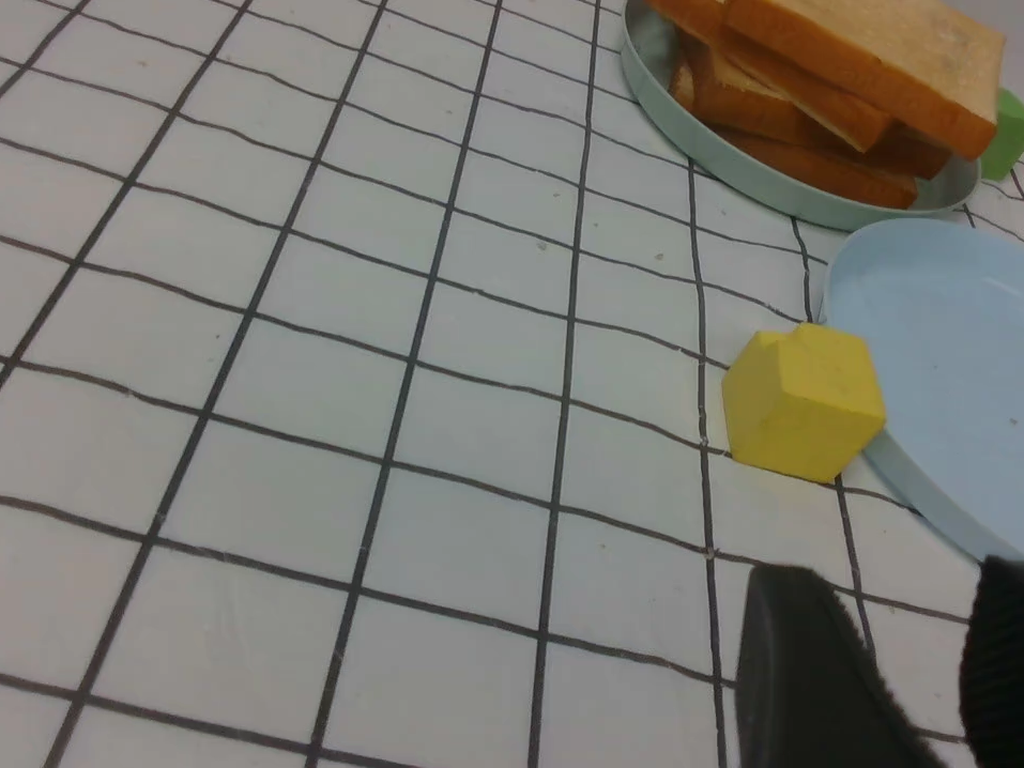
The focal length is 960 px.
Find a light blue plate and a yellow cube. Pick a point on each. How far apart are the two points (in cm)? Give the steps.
Light blue plate: pixel (1010, 373), depth ~ 38.6 cm
Yellow cube: pixel (803, 403), depth ~ 28.4 cm
Offset across the image ~ 11.2 cm
Depth offset = 38.6 - 28.4 = 10.2 cm
Straight-line distance = sqrt(offset across the image**2 + depth offset**2) = sqrt(11.2**2 + 10.2**2) = 15.1 cm
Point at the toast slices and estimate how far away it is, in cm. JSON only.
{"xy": [860, 63], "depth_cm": 37.7}
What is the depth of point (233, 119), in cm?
33.5
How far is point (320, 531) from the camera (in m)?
0.24
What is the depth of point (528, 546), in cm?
25.7
